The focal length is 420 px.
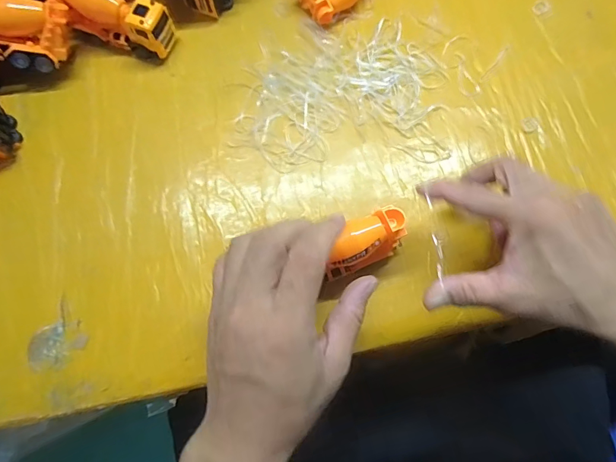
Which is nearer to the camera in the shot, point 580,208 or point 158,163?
point 580,208

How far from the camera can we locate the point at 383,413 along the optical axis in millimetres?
397

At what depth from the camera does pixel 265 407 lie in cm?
23.7

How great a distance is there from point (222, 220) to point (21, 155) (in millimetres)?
192

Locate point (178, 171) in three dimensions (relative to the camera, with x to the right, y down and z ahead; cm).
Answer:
(-11.4, -5.3, 37.3)

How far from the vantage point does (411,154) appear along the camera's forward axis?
15.02 inches

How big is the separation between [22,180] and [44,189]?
0.078ft

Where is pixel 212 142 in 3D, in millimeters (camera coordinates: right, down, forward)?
(-86, -81, 382)

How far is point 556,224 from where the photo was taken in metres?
0.26

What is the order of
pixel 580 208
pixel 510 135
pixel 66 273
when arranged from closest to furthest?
pixel 580 208, pixel 66 273, pixel 510 135

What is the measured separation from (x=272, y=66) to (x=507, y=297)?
0.962 ft

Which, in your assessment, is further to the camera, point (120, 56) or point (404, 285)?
point (120, 56)

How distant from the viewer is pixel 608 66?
409 millimetres

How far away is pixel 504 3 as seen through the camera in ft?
1.42

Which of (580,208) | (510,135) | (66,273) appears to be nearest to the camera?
(580,208)

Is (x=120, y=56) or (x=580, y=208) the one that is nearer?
(x=580, y=208)

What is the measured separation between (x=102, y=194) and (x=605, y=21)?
537mm

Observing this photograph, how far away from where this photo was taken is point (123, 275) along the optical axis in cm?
35.0

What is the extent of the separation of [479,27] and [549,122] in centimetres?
12.5

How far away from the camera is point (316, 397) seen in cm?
24.8

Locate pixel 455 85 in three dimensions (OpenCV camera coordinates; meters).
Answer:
(0.147, -0.144, 0.404)

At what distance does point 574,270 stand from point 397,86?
0.765ft

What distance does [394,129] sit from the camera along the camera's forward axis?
0.39 meters
